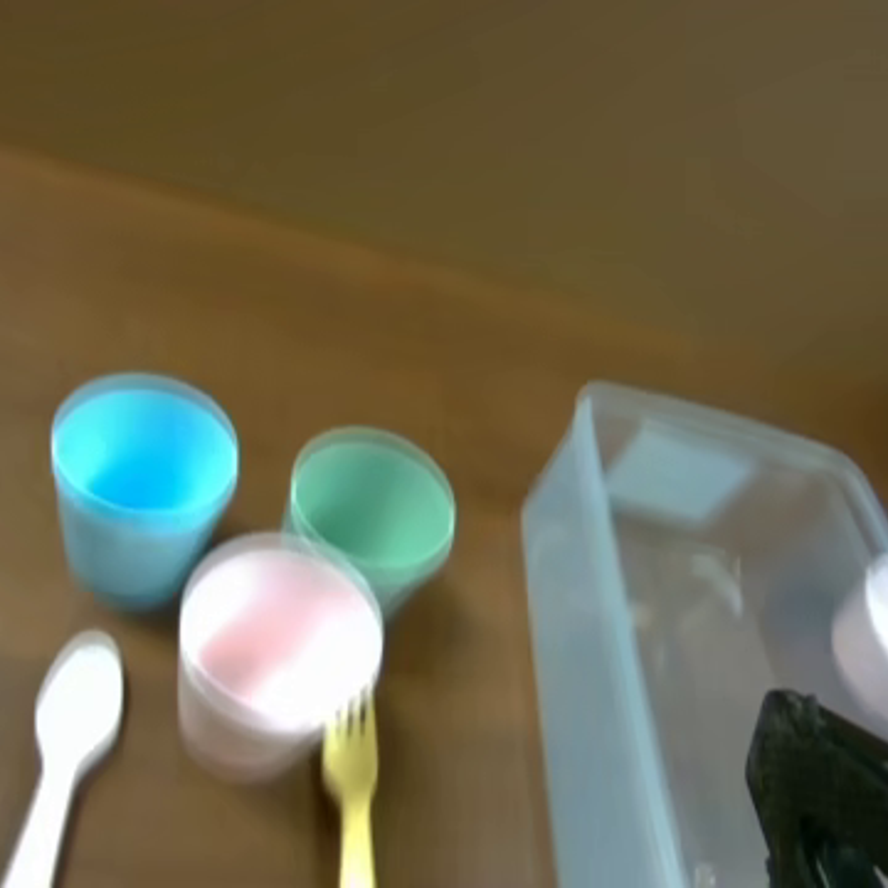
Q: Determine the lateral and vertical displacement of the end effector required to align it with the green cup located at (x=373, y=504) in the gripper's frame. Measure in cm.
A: Right by 0.1 centimetres, then down by 13.0 centimetres.
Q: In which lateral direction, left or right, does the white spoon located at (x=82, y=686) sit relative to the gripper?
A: Left.
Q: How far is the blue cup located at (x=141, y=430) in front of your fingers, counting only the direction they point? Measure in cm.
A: Roughly 26.2 centimetres.
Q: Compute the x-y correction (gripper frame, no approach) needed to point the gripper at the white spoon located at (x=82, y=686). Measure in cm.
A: Left by 12.2 centimetres, then down by 16.8 centimetres.
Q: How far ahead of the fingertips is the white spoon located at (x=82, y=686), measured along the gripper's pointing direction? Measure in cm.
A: Roughly 18.7 centimetres.
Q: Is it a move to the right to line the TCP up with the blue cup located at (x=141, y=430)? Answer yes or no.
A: No.
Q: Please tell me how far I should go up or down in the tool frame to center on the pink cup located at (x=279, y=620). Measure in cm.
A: Down by 14.2 centimetres.
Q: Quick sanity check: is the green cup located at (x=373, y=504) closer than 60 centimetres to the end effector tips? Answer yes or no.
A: Yes.
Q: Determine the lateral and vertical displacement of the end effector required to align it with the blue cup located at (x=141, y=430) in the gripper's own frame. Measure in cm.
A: Left by 10.5 centimetres, then down by 8.3 centimetres.
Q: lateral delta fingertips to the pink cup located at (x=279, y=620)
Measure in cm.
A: Left by 3.8 centimetres.
